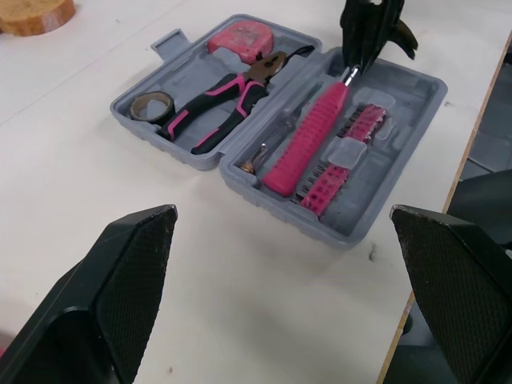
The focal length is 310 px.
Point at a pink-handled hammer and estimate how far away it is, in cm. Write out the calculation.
Position in the image: (308, 136)
Edges: (302, 120), (327, 136)
Span in pixels = √((327 − 302)² + (136 − 120)²) = 30 px
True span ≈ 2.5 cm
Depth = focal length × true span ÷ span in pixels = 310 × 2.5 ÷ 30 = 25.8 cm
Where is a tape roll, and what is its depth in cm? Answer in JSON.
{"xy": [152, 104], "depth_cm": 30.3}
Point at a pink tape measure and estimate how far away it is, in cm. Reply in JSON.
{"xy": [237, 36], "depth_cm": 34.5}
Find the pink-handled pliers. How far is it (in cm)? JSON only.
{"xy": [246, 101], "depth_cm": 29.0}
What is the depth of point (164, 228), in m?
0.089
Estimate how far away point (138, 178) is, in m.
0.260
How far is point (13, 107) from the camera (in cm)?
32.3
